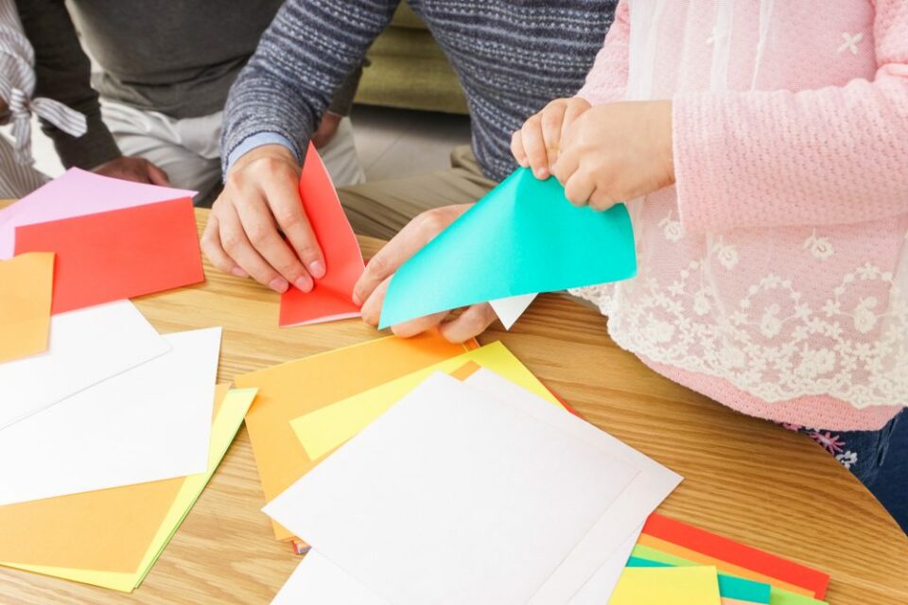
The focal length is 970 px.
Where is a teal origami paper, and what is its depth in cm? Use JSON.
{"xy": [514, 251], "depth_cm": 62.8}
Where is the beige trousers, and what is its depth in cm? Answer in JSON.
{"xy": [413, 196], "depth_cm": 108.9}
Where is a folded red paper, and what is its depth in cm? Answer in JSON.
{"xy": [118, 252], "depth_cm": 80.5}
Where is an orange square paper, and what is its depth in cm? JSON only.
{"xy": [323, 391], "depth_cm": 68.2}
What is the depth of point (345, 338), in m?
0.728
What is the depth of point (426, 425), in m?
0.647
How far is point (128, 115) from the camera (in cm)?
142.4
